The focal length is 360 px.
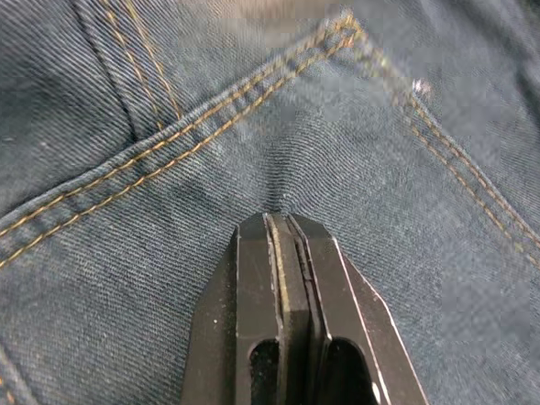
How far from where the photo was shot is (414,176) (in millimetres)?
119

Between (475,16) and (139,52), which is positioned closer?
(139,52)

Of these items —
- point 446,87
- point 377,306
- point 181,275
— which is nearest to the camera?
point 377,306

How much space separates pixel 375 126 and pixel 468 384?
8.1 cm

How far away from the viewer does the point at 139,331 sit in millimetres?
83

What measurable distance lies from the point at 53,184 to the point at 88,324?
3.4 centimetres

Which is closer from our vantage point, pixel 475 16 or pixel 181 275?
pixel 181 275

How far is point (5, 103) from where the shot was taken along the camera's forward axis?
0.082m

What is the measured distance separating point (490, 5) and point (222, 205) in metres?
0.153

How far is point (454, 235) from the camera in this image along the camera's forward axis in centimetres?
11.6

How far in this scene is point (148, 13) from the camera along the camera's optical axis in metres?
0.094

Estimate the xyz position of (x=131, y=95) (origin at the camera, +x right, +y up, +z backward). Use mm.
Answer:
(-35, 27, -91)

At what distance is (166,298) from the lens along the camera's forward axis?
0.087 m

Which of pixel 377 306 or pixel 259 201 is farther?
pixel 259 201

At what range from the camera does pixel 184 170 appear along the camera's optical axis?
0.311 ft

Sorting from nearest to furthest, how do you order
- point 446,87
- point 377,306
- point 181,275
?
point 377,306
point 181,275
point 446,87

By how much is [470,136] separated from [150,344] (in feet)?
0.408

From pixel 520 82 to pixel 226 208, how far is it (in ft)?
0.444

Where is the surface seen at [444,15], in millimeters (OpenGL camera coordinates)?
(74, 79, -153)

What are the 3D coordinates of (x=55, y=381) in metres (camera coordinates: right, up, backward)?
(-0.046, -0.038, -0.075)

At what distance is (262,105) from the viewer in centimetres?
10.8

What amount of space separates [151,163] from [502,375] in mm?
115

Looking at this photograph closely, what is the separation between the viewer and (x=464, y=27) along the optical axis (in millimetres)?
154
